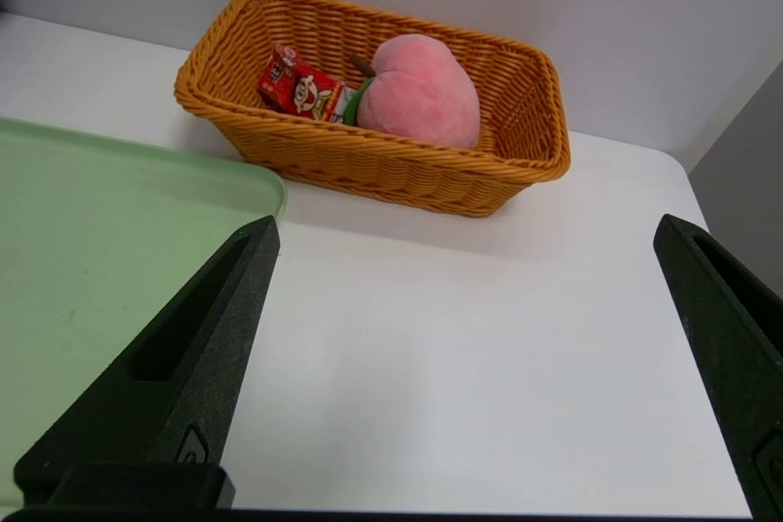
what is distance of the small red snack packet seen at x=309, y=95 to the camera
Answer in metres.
Depth: 0.412 metres.
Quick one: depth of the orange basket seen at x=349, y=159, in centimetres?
The depth is 37.0 centimetres.
